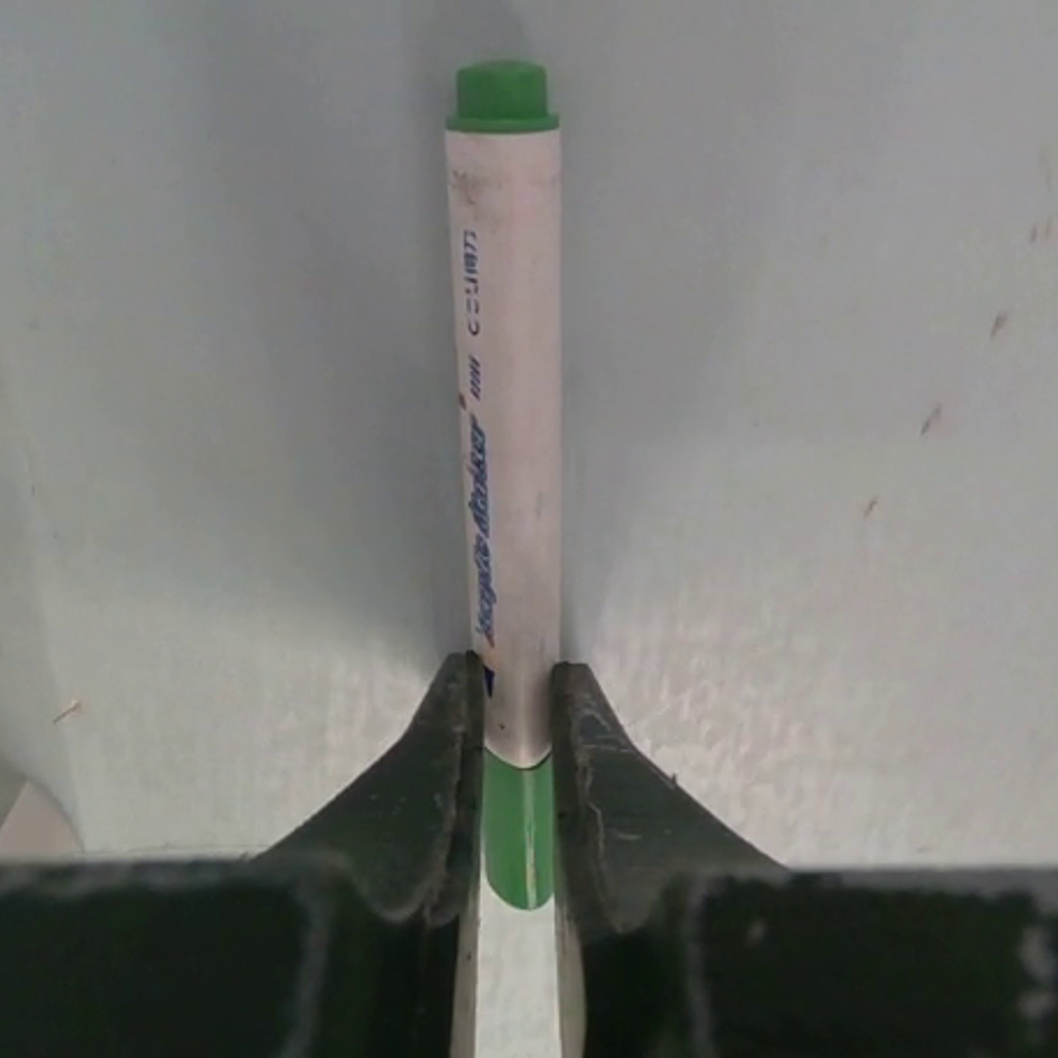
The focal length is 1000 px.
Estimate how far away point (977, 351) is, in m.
0.136
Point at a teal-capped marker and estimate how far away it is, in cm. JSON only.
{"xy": [504, 145], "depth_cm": 10.7}
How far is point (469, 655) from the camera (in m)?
0.144
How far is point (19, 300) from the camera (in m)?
0.120
